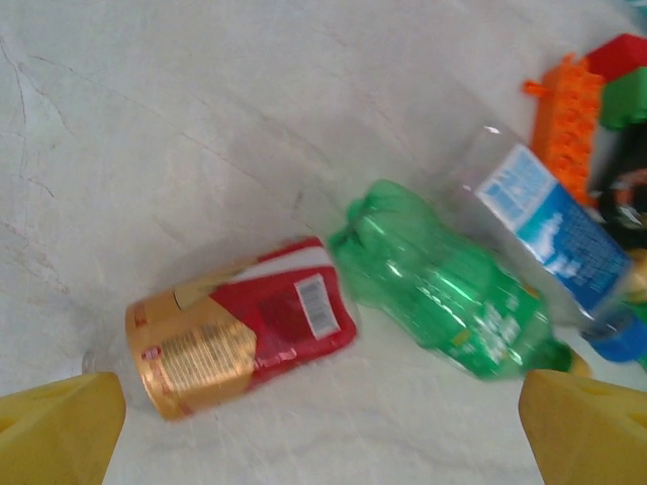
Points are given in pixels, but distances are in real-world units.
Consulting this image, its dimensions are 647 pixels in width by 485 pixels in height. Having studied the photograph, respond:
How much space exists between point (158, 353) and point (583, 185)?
10.41 inches

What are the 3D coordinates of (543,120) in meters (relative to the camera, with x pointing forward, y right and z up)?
(0.263, 0.151, 0.082)

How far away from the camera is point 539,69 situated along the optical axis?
0.911 feet

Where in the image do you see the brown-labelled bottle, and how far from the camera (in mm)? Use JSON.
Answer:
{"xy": [243, 337], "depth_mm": 161}

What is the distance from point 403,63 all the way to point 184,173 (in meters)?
0.154

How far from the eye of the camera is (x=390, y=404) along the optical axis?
23.2cm

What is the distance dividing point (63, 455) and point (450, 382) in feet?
0.713

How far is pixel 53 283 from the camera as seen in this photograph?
0.647 feet

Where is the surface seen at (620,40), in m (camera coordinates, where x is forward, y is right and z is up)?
(0.258, 0.198, 0.133)

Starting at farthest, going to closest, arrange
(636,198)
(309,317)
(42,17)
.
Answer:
(636,198), (42,17), (309,317)

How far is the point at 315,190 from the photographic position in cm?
23.2

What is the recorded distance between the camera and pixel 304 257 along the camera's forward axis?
168mm

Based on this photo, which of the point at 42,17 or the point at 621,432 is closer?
the point at 621,432

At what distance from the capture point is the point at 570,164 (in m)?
0.250

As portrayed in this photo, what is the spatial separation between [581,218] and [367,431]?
0.543ft

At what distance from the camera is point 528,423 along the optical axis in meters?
0.091

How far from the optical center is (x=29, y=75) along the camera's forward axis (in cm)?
20.3

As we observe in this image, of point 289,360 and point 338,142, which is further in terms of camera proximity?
point 338,142
